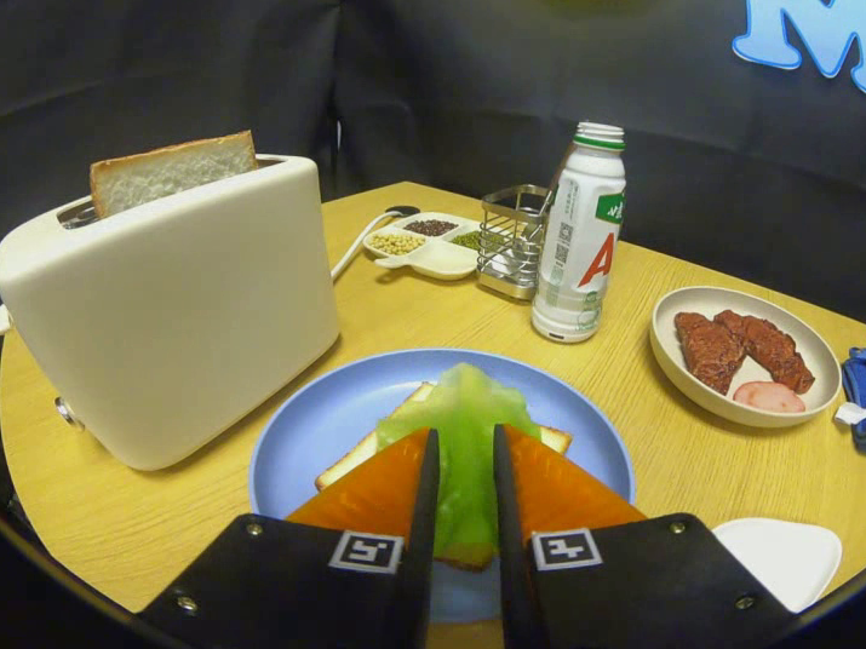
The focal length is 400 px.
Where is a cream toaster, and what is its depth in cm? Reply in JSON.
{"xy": [176, 334], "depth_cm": 16.5}
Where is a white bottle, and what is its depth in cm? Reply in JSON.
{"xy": [580, 243], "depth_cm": 29.4}
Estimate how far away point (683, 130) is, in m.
0.50
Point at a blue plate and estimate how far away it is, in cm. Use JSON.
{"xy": [313, 419], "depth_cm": 21.7}
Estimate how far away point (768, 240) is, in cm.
48.6
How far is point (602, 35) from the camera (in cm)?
50.1
